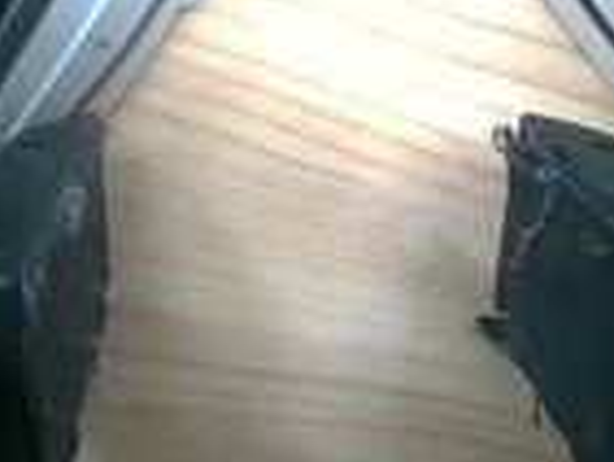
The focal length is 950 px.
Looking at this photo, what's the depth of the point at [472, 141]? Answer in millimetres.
Looking through the camera, the point at [472, 141] is about 122 millimeters away.
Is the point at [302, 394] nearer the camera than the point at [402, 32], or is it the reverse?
Between the point at [302, 394] and the point at [402, 32], the one that comes first in depth is the point at [302, 394].
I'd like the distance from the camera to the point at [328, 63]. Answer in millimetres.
The camera is separated from the point at [328, 63] by 126 millimeters.
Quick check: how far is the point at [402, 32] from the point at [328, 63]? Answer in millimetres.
The Euclidean distance from the point at [402, 32] to the point at [328, 63] measures 11 millimeters.
